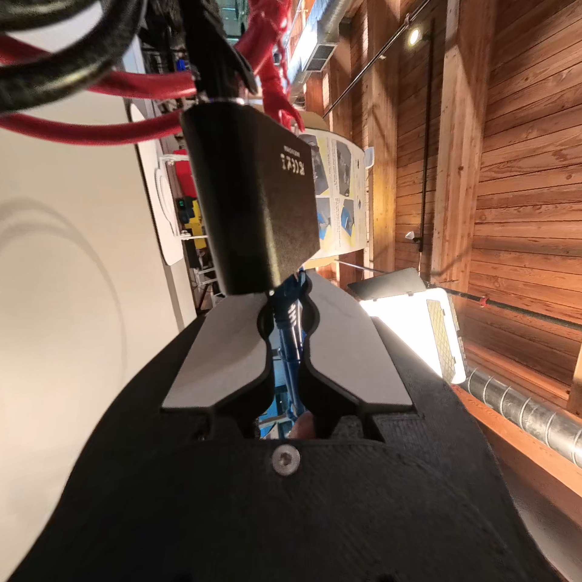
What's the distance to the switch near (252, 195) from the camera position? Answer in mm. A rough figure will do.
~67 mm.
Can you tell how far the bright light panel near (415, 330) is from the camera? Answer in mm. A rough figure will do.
~570 mm.
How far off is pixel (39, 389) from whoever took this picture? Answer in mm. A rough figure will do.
~120 mm.
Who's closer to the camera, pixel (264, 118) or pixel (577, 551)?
Pixel (264, 118).
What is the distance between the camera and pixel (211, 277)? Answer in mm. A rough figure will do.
~2013 mm.
